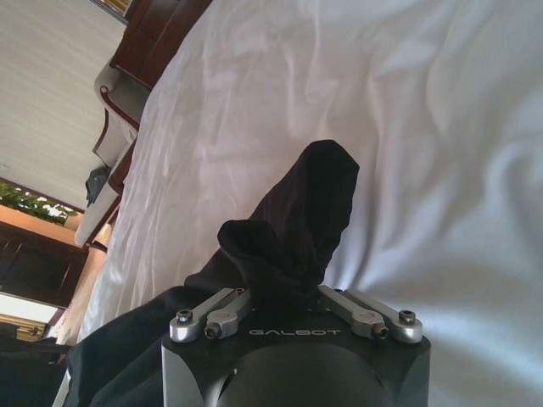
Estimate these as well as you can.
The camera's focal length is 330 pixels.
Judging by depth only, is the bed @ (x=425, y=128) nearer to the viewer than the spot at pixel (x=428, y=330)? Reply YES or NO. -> NO
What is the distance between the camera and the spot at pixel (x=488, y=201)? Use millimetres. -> The spot at pixel (x=488, y=201) sits about 175 millimetres away.
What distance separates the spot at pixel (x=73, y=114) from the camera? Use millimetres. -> 3422 millimetres.
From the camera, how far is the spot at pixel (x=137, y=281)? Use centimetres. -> The depth is 52 centimetres.
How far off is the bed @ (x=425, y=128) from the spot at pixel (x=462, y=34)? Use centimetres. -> Roughly 7 centimetres.
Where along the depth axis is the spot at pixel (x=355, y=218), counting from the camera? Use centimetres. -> Estimated at 24 centimetres.
